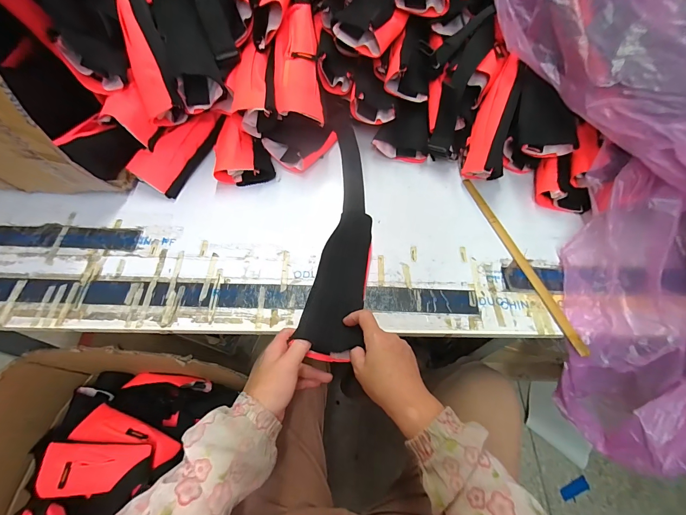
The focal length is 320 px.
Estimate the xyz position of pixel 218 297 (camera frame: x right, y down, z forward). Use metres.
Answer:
(-0.189, 0.060, 0.490)

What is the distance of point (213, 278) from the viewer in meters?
0.504

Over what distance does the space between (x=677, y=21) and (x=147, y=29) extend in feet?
2.444

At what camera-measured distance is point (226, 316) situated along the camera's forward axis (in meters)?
0.475

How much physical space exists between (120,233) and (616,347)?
2.573 feet

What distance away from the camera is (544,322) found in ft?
1.554

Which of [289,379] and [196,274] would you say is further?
[196,274]

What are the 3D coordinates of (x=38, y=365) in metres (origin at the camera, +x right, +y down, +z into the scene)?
(-0.654, 0.231, 0.694)

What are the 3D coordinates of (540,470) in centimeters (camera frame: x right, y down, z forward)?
(61.8, 66.7, 101.3)

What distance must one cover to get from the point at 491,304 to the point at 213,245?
0.448m

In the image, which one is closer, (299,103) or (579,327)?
(579,327)

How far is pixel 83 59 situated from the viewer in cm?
48.7

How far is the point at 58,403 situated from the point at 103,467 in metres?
0.260

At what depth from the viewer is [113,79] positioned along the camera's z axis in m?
0.520

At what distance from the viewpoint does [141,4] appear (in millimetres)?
529

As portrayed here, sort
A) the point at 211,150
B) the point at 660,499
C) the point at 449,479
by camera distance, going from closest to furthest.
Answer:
the point at 449,479, the point at 211,150, the point at 660,499

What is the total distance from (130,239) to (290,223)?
0.867ft

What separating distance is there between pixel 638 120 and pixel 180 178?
678 millimetres

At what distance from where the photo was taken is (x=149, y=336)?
42.56 inches

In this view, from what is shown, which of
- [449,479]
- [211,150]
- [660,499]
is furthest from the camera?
[660,499]

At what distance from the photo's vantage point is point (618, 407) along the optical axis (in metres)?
0.532

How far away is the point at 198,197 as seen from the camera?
58.0 cm

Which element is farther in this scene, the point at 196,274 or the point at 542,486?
the point at 542,486
